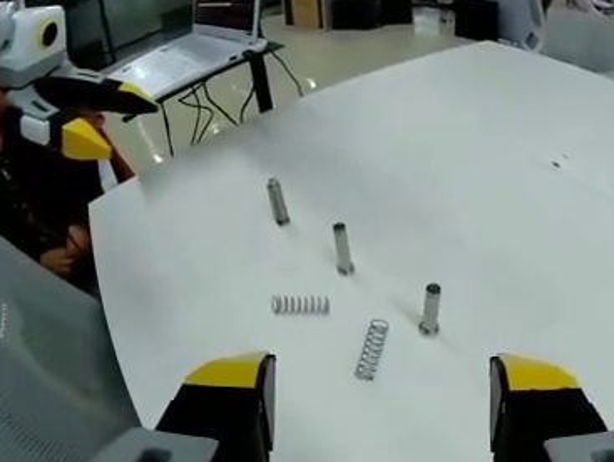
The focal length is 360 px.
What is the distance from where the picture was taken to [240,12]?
511 millimetres

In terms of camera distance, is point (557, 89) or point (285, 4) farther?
point (285, 4)

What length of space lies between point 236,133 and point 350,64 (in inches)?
121.88

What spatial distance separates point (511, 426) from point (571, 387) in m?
0.02

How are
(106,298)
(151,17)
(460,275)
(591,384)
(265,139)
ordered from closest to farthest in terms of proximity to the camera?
(591,384)
(460,275)
(106,298)
(265,139)
(151,17)

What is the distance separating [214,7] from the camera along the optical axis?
0.59 meters

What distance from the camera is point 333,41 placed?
4102 millimetres

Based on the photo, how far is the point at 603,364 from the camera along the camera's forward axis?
0.21 metres

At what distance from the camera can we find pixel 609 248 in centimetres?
28.5

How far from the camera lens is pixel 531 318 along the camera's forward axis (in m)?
0.26

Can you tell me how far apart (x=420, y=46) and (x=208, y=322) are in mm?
4171

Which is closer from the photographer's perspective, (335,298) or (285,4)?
(335,298)

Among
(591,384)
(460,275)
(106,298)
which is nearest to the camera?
(591,384)

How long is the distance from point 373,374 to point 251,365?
187 millimetres

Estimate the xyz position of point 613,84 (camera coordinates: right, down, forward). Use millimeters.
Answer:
(796, -389, 617)

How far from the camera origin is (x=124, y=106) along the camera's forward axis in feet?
0.96

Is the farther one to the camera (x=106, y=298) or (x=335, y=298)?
(x=106, y=298)

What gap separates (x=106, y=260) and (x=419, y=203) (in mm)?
411

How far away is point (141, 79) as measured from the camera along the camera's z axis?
54.4 centimetres

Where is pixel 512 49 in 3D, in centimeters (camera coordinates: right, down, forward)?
(61.1, -56.1, 84.7)

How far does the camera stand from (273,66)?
11.955ft

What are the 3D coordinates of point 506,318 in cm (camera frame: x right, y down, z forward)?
(17.0, 8.1, 26.8)

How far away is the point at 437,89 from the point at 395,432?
64.1 cm
